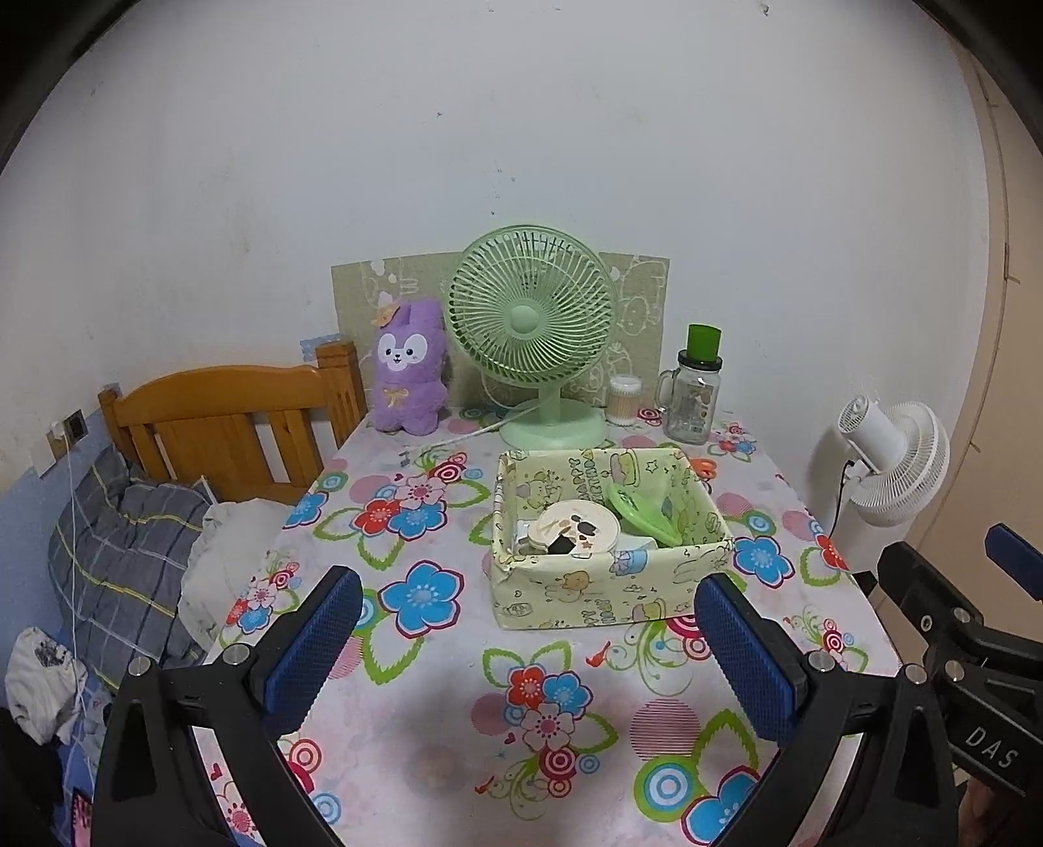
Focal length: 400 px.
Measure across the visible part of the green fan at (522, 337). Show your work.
True size ≈ 20.1 cm
Opposite edges: (453, 337), (609, 337)
Apparent size = 609 − 453 = 156 px
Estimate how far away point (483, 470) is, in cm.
56.2
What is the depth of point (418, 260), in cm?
61.1
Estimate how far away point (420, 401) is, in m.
0.63
